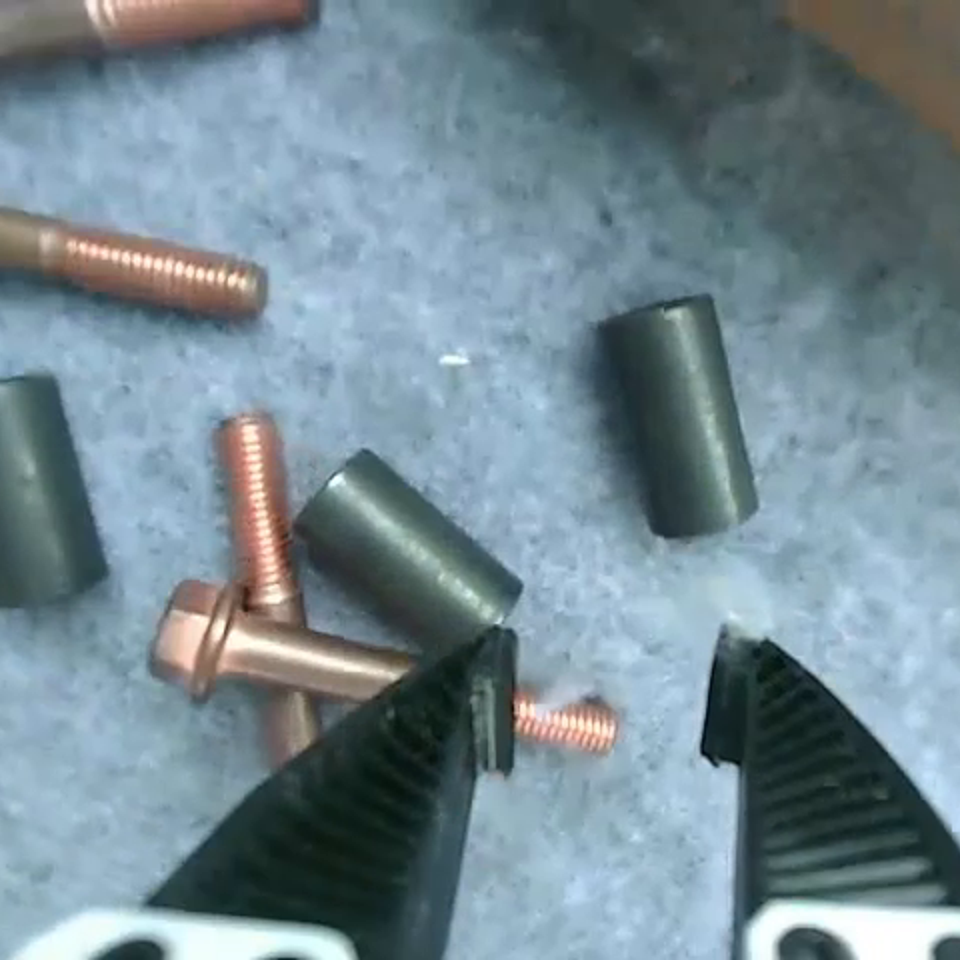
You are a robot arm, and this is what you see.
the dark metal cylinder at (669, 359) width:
15mm
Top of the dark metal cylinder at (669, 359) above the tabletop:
15mm
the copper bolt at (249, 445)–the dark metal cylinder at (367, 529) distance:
24mm
